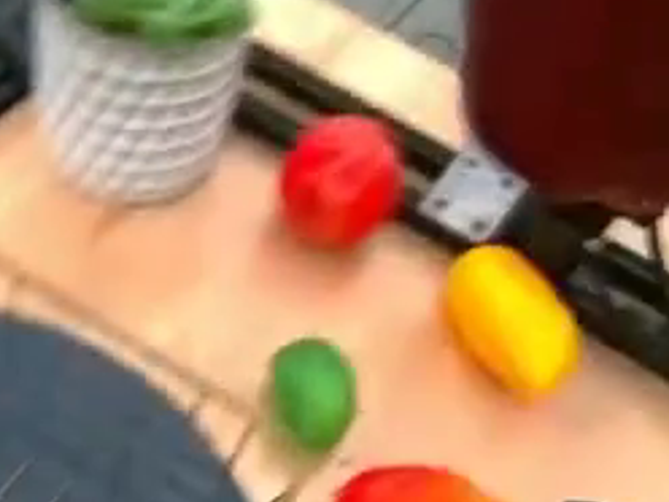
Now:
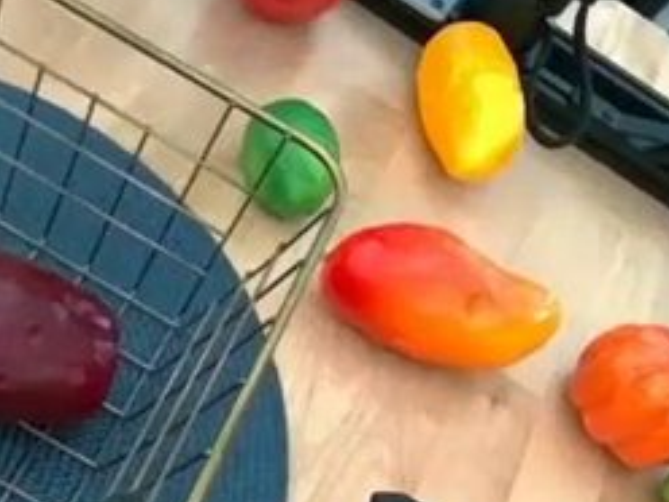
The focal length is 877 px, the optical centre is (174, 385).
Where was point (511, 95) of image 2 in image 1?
[549, 318]
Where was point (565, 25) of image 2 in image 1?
[627, 241]
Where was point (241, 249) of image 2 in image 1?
[262, 481]
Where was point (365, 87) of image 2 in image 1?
[406, 306]
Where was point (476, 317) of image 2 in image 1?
out of view
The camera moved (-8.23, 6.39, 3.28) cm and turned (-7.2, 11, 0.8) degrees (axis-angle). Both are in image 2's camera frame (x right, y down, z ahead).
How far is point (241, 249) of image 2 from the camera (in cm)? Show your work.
Same point in image 1: (262, 481)
Lens distortion: small
With the camera's turn undone = (262, 481) rotated by (7.2, -11, -0.8) degrees = (93, 370)
Disparity in x = 93 − 241 = -148 px
Pixels from centre = 93 − 174 = -81 px
Depth = (focal length × move right − pixels from centre × move ahead) ÷ disparity = (877 × (-8.23) − (-81) × 3.28) ÷ (-148) = (-7217.71 − (-265.68)) ÷ (-148) = -6952.03 ÷ (-148) = 47.0 cm
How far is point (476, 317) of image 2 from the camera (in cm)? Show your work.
Same point in image 1: out of view, so can't triangulate
Depth ≈ 42.9 cm
